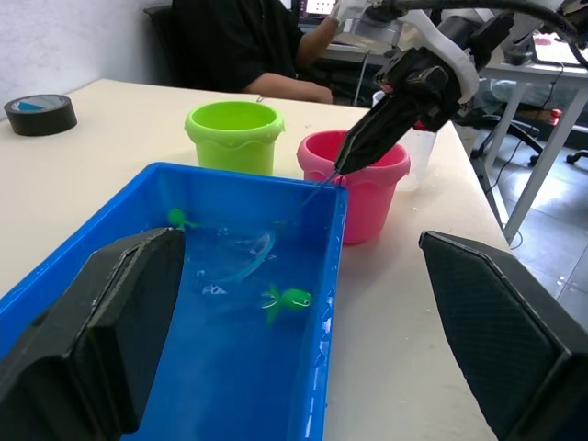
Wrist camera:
Operator: Please determine how far apart pixel (260, 131) and pixel (242, 39) are. In centimetres, please.
Robot: about 72.0 cm
Operator: Which one is more distant from the lens: pixel (83, 234) or pixel (242, 39)?
Robot: pixel (242, 39)
Operator: Given pixel (260, 131) and pixel (413, 35), return the one farther from the camera.
Robot: pixel (260, 131)
Operator: How far does the camera sit from pixel (230, 378)? In centimetres, please.
Robot: about 23.5 cm
Operator: For this image, determine the depth of pixel (427, 80). In centimetres, please.
Robot: about 23.0 cm
Operator: What's the distance to pixel (207, 328) from the camera position? In centimetres, please.
Robot: about 26.4 cm
Operator: How far apart are pixel (230, 378) and pixel (83, 234) in real space, point to point? In centimetres, please.
Robot: about 14.3 cm
